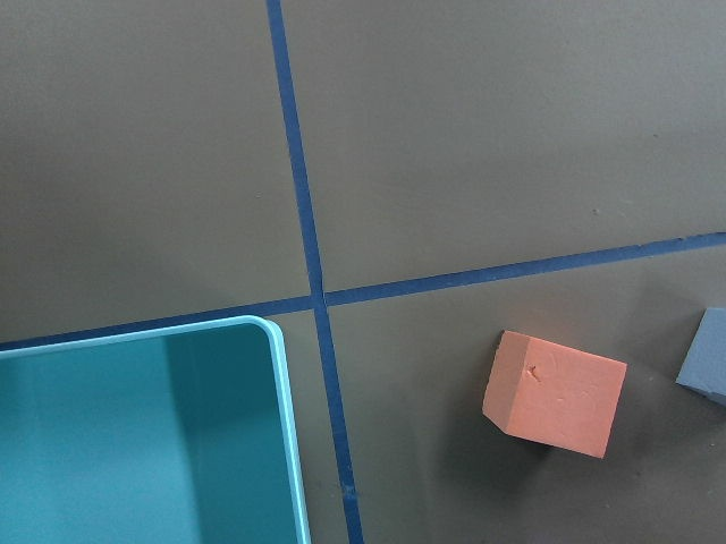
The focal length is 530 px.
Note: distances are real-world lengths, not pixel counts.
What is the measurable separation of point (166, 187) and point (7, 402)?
182mm

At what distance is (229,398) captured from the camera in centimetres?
36.4

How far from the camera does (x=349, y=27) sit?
0.37 meters

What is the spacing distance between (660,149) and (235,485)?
0.39 m

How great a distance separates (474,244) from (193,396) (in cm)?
22.3

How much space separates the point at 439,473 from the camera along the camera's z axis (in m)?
0.37

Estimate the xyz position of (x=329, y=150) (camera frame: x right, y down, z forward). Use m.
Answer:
(-0.024, -0.088, 0.372)

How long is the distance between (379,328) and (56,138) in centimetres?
25.9

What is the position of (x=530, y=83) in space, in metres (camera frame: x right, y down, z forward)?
(0.120, -0.138, 0.380)

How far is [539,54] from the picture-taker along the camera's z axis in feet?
1.25

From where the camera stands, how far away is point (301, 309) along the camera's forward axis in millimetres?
371

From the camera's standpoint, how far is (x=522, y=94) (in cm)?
38.0

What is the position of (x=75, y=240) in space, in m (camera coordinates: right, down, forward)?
(-0.198, -0.024, 0.363)

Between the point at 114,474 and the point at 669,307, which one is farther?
the point at 669,307

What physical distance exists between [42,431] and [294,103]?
11.18 inches

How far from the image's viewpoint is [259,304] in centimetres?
36.9

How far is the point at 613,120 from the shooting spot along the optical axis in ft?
1.25

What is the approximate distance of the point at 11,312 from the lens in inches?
14.18

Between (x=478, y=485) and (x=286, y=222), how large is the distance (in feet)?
0.76
